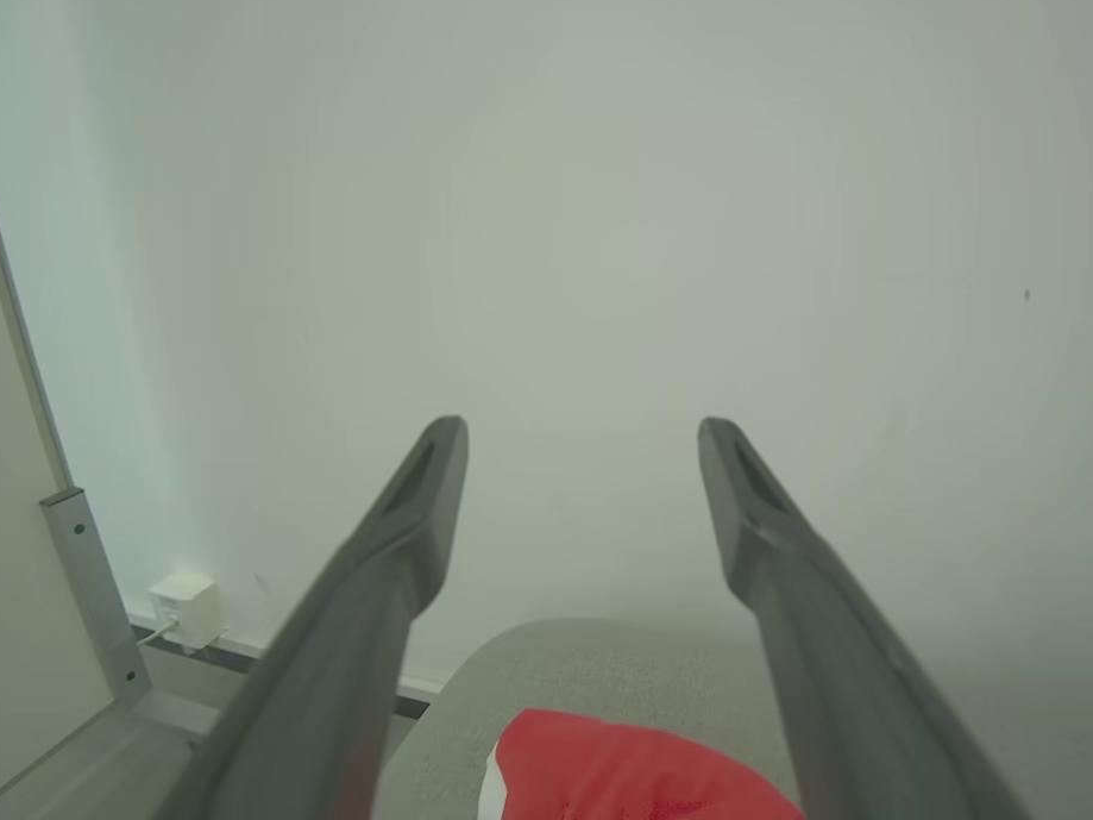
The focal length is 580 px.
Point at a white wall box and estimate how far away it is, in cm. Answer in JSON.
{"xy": [183, 611], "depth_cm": 81.1}
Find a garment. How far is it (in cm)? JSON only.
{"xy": [635, 777], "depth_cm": 27.0}
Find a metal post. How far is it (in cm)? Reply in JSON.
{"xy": [93, 594], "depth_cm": 75.8}
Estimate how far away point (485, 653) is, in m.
0.457
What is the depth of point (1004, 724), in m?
0.342
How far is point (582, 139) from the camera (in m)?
0.519
